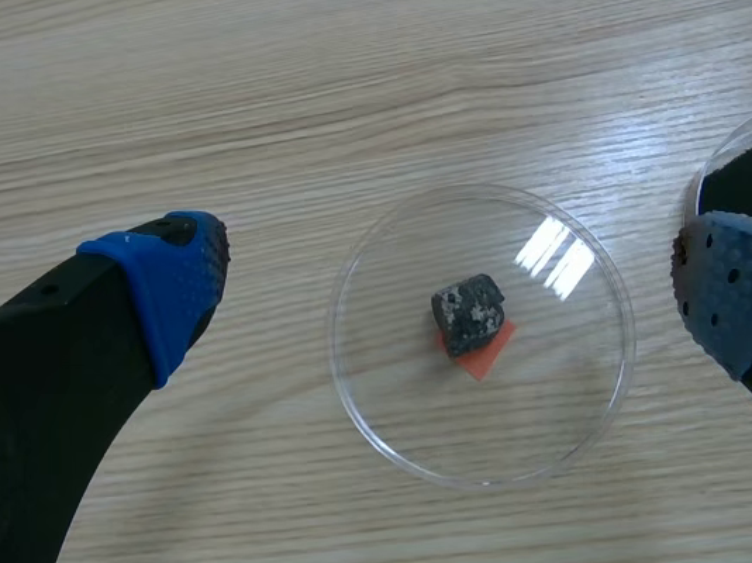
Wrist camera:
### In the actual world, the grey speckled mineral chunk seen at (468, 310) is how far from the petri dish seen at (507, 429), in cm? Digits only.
3.9

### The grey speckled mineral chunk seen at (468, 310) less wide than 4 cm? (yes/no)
yes

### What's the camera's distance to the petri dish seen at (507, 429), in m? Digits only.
0.167

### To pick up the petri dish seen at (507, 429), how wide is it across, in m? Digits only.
0.096

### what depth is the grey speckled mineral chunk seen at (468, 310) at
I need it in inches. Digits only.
6.5

